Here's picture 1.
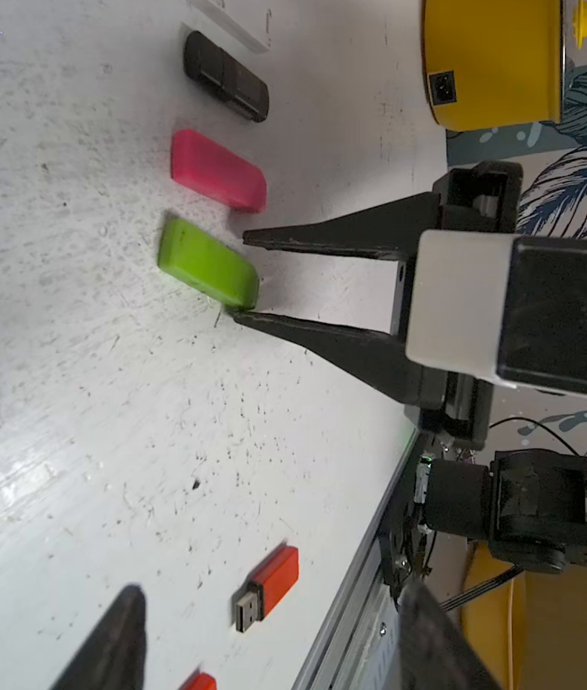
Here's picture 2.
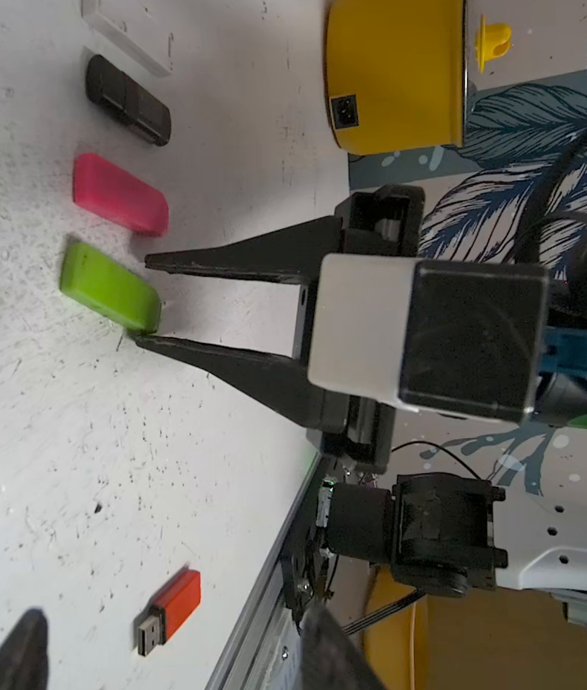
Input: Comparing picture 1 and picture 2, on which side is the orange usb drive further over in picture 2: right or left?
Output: left
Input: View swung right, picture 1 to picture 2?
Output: yes
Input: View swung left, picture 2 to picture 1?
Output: yes
